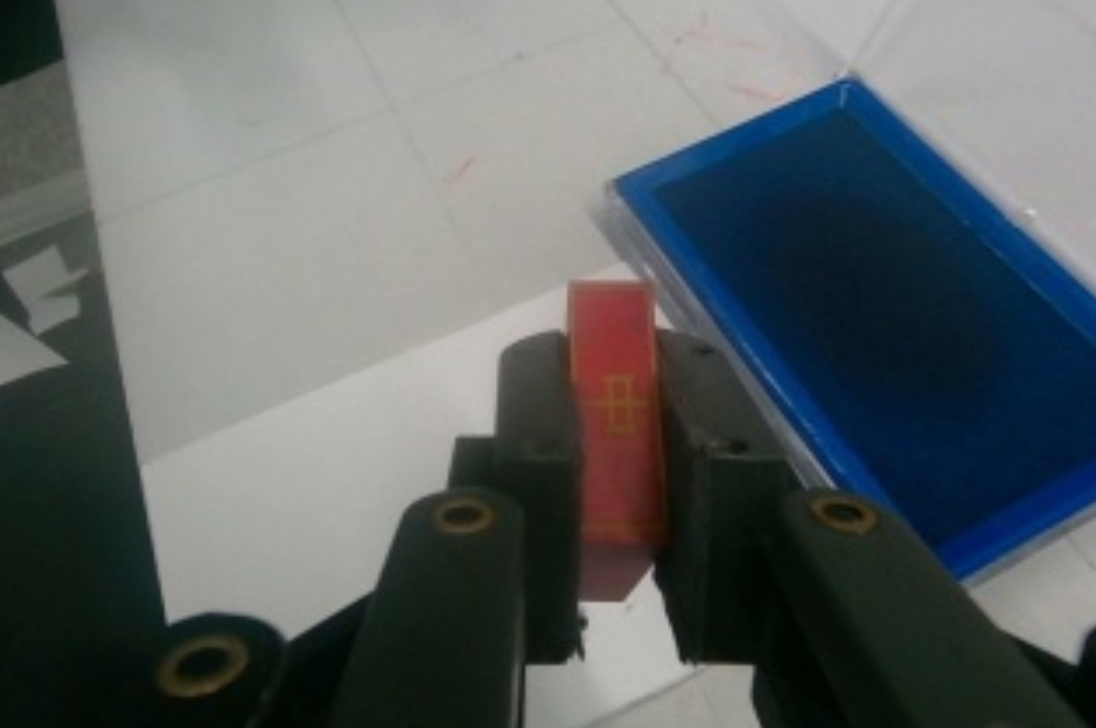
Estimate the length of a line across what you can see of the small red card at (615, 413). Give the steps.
True size ≈ 4.0 cm
Opposite edges: (608, 283), (627, 593)
Apparent size = √((627 − 608)² + (593 − 283)²) = 311 px
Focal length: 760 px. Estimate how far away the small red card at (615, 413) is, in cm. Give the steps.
Depth = focal length × true size / apparent size = 760 × 4.0 / 311 = 9.8 cm
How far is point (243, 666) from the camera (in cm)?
5.8
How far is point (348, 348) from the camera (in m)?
0.219
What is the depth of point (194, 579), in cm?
18.8
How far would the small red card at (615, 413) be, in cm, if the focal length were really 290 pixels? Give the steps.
Depth = focal length × true size / apparent size = 290 × 4.0 / 311 = 3.7 cm
